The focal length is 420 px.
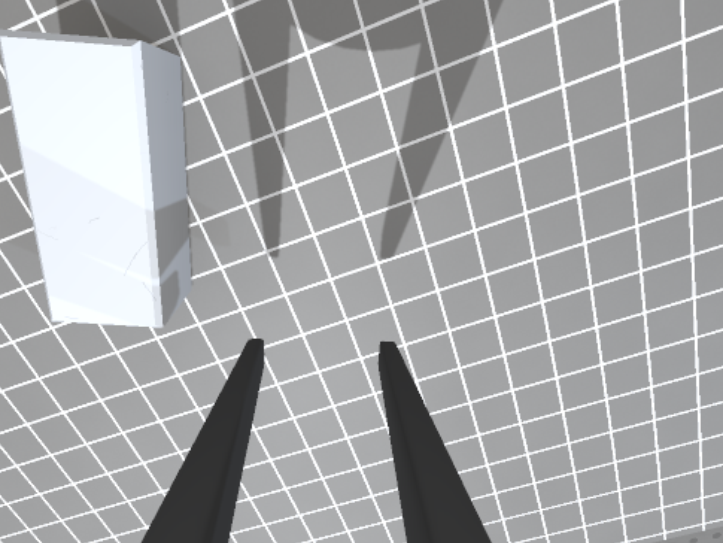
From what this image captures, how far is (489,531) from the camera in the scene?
7.44 inches

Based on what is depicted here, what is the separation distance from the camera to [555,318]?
6.06 inches

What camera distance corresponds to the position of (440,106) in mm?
126

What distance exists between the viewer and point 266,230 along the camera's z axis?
0.438 feet

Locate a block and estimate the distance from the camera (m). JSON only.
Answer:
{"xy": [103, 173], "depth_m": 0.094}

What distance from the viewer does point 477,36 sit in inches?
4.76

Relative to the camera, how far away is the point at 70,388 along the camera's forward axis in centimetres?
14.7

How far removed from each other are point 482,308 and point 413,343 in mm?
27

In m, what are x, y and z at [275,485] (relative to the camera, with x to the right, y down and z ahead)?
(-0.036, 0.089, 0.170)

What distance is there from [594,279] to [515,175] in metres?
0.047

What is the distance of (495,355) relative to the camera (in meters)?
0.157

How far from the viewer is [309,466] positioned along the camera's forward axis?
0.168 meters

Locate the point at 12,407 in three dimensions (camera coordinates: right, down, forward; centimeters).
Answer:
(-13.3, 5.2, 14.7)

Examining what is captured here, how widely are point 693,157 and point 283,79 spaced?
12.5 centimetres
